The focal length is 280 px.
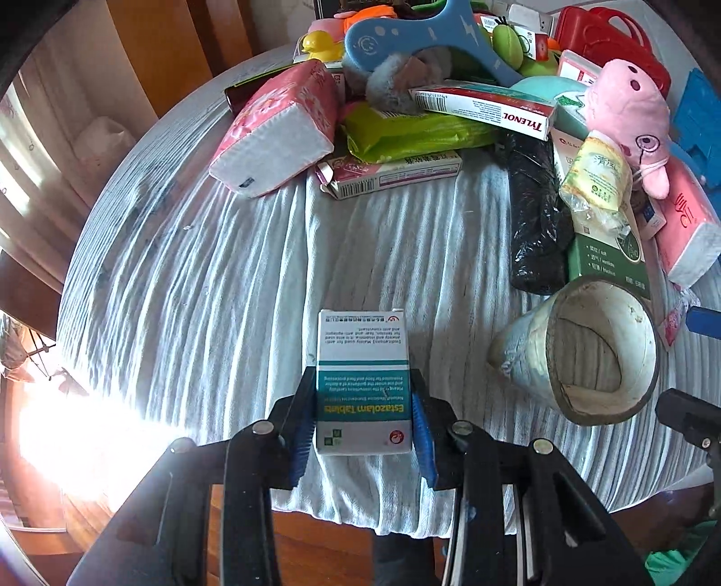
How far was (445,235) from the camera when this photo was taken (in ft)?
0.542

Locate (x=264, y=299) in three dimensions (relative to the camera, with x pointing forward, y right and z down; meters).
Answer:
(0.155, -0.055, -0.003)

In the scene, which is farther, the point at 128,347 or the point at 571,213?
the point at 128,347

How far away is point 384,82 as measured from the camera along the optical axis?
0.149 meters

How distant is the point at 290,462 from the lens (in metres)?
0.068

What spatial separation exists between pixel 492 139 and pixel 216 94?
0.446 meters

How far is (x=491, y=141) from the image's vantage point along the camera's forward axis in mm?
176

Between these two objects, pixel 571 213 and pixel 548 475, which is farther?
pixel 571 213

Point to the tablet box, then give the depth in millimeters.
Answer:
[363,383], 98 millimeters

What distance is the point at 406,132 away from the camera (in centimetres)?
15.9

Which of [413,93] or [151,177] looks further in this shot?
[151,177]

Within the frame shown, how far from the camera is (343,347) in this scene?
0.337ft

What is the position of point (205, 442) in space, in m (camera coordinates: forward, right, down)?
(0.124, -0.087, 0.078)

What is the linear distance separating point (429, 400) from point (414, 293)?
0.072 meters

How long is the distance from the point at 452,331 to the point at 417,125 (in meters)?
0.137

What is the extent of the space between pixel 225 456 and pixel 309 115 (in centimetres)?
17.0

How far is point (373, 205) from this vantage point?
0.588 feet

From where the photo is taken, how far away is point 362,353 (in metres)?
0.102
